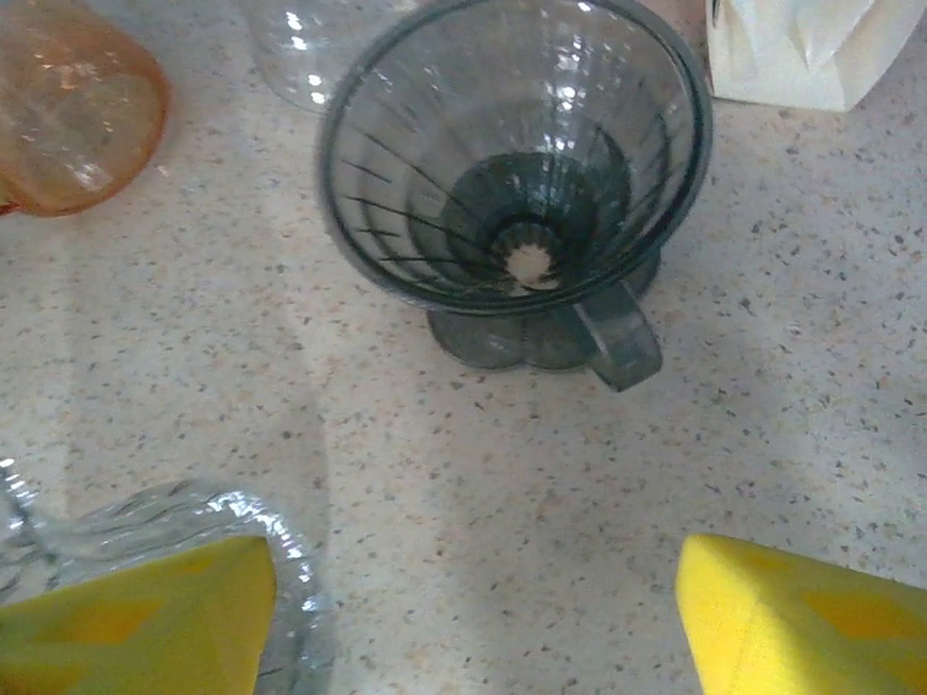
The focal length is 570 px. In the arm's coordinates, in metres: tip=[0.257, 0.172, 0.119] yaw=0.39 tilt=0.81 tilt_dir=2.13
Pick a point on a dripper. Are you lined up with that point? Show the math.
Dripper: at (514, 161)
Spot straight below the gripper: (530, 558)
Gap right in the image ≈ 0.004 m
Gap up in the image ≈ 0.133 m
Image right, in the arm's axes = (cos(yaw), sin(yaw)) = (cos(0.39), sin(0.39)) = (0.925, 0.380)
Image up, in the arm's axes = (-sin(yaw), cos(yaw)) = (-0.380, 0.925)
Move = gap right × image right + gap up × image up = 0.004 × (0.925, 0.380) + 0.133 × (-0.380, 0.925) = (-0.047, 0.125) m
New position = tip + move = (0.257, 0.172) + (-0.047, 0.125) = (0.210, 0.297) m
Distance to move = √((-0.047)² + 0.125²) = 0.134 m
Lined up (within 0.02 m)? 0.134 ≥ 0.02, so no
